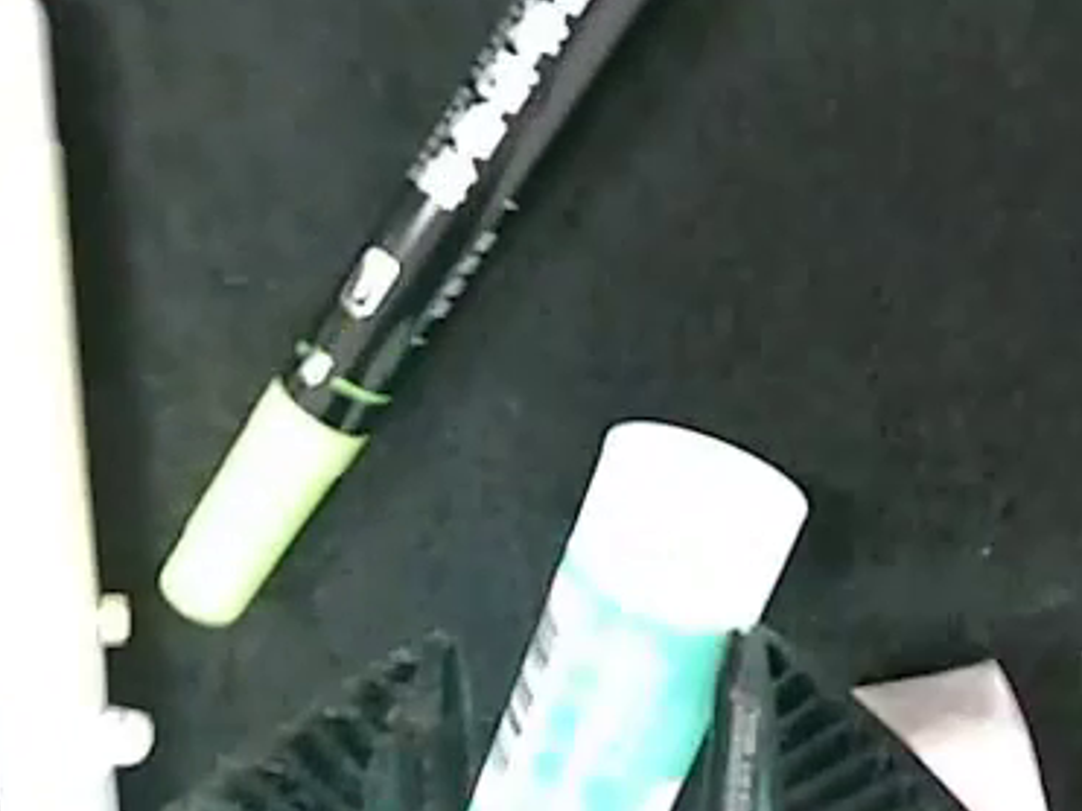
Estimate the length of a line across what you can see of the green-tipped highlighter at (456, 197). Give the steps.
Physical size ≈ 1.0 cm
Edges: (409, 165), (500, 228)
Size in the image = sqrt((500 - 409)^2 + (228 - 165)^2) = 111 px
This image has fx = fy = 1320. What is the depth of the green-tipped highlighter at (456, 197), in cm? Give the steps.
Distance = focal length * physical size / size in the image = 1320 * 1.0 / 111 = 11.9 cm
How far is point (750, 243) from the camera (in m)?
0.126
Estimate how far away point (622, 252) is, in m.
0.127
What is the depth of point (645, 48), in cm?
12.1
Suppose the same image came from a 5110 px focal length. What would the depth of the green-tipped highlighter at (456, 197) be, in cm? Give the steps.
Distance = focal length * physical size / size in the image = 5110 * 1.0 / 111 = 46.0 cm
